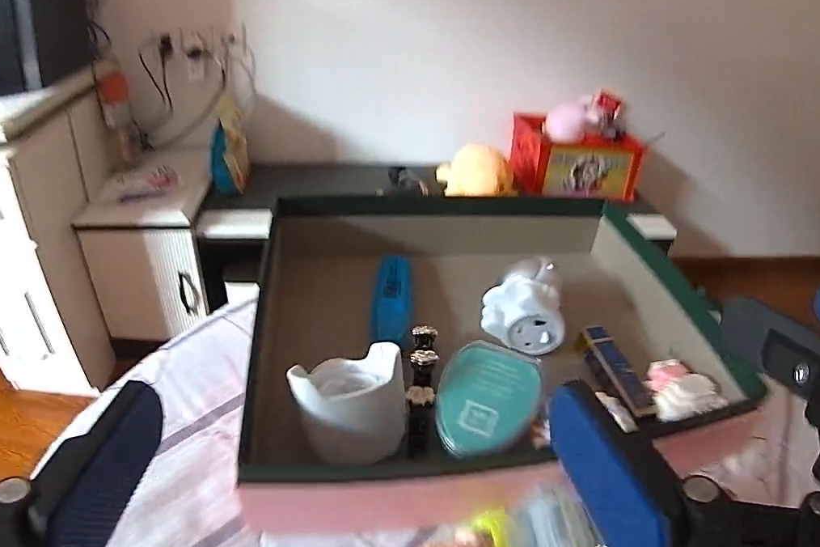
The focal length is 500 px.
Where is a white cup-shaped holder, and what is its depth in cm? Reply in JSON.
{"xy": [351, 400], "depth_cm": 21.3}
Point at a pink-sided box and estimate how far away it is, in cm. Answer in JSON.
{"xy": [403, 502], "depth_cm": 19.0}
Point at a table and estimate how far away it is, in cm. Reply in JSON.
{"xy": [201, 538], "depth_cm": 19.6}
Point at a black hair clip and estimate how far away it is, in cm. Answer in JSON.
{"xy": [421, 392], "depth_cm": 24.6}
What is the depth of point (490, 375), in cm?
24.4
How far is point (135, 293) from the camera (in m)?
1.114
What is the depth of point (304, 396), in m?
0.214
